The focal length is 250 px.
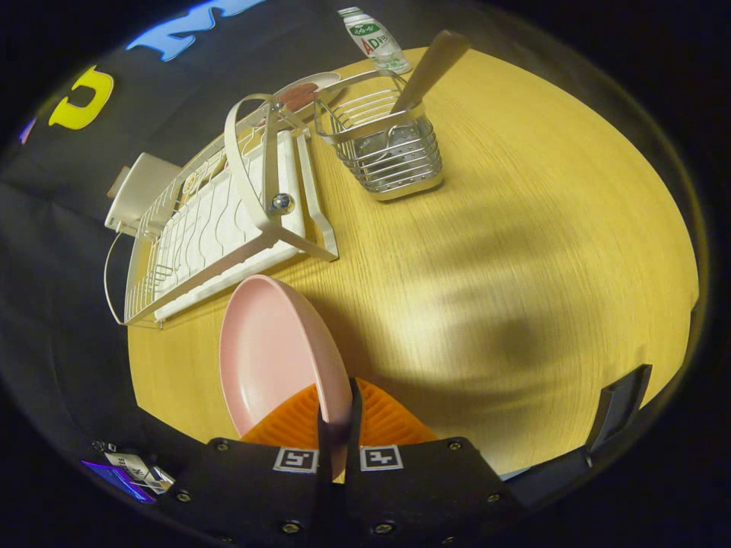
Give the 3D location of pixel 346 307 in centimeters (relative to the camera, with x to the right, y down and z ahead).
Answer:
(-1.5, 3.1, 20.2)

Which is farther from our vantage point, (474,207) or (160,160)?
(160,160)

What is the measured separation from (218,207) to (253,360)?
0.910 ft

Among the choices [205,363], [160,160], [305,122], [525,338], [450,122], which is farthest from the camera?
[160,160]

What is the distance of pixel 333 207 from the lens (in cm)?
24.5

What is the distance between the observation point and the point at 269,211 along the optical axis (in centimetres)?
14.6

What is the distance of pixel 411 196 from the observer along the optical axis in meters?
0.21

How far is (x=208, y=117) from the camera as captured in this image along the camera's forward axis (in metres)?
0.44

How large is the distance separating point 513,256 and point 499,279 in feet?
0.08

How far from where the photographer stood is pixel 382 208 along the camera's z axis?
21.9 centimetres

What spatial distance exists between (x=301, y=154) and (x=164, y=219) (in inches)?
15.28

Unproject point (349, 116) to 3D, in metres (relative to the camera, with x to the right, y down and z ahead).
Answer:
(-0.017, -0.262, 0.291)

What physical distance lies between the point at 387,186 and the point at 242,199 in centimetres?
11.6

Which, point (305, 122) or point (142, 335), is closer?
point (305, 122)

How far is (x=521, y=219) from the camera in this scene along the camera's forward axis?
16.4cm

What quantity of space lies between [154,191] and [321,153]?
17.15 inches

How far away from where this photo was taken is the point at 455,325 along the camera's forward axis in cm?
16.2

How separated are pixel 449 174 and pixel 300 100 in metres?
0.34

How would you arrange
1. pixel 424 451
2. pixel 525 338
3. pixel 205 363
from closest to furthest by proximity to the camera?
pixel 424 451 → pixel 525 338 → pixel 205 363

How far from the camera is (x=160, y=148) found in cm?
45.6

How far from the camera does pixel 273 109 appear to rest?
23.5 cm

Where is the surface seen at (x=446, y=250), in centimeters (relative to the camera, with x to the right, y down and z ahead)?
(6.2, -2.1, 18.3)
